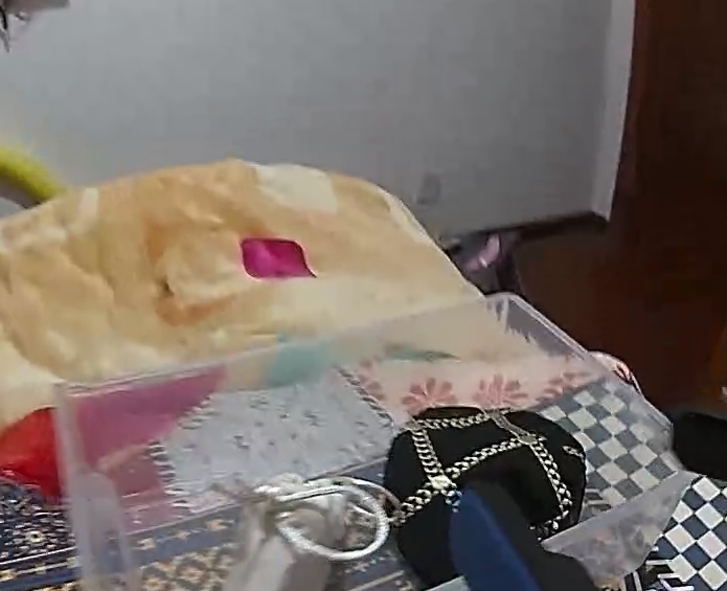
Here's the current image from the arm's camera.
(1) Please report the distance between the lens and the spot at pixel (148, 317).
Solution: Depth: 68.7 cm.
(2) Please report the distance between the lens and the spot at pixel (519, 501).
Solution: Depth: 26.9 cm.
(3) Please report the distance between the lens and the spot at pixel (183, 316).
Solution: Depth: 68.0 cm.
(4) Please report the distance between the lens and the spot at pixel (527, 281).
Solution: Depth: 208.8 cm.
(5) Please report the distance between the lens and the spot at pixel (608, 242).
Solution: Depth: 240.7 cm.
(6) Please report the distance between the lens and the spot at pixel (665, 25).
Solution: Depth: 195.6 cm.
